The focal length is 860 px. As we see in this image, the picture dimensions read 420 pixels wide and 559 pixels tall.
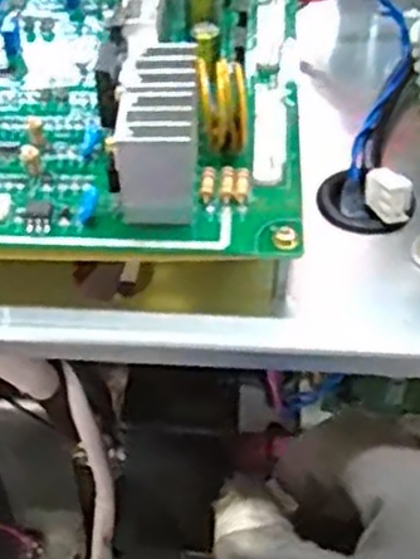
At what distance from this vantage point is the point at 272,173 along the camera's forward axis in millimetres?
254

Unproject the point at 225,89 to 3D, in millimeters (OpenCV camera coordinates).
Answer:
(4, -54, 252)

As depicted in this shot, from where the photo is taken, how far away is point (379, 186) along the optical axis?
0.27m

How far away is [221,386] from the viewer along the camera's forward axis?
14.03 inches

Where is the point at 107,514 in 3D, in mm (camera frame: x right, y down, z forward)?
(-45, 104, 373)

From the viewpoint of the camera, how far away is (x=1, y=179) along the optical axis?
0.26 metres

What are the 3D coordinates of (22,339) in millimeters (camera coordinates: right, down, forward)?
(-55, 18, 250)

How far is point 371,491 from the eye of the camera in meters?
0.26

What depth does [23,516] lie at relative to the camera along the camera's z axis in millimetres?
505

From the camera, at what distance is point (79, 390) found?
34.0 cm

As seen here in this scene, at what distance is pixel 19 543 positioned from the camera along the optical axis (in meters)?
0.49

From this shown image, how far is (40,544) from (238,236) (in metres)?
0.32

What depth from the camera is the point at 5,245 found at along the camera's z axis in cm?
24.4
